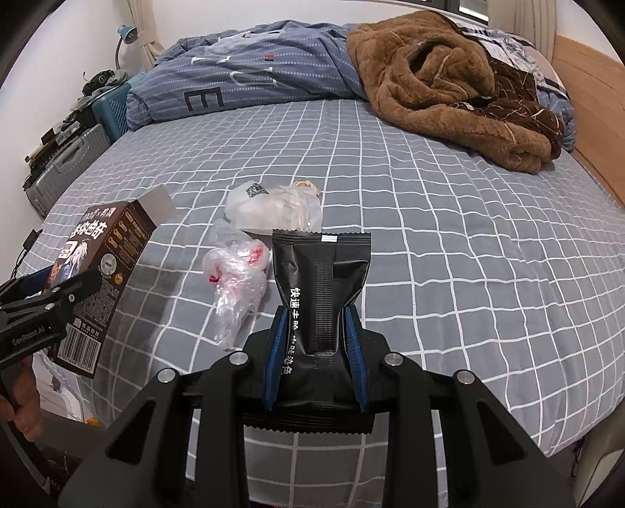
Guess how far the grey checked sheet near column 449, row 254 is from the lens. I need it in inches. about 9.8in
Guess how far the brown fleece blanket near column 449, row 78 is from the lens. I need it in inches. about 16.6in
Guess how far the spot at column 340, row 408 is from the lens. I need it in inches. about 3.1in
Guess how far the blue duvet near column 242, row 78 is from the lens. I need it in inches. about 23.3in
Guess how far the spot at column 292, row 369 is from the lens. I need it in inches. about 3.7in
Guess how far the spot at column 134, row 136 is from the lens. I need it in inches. about 26.3in
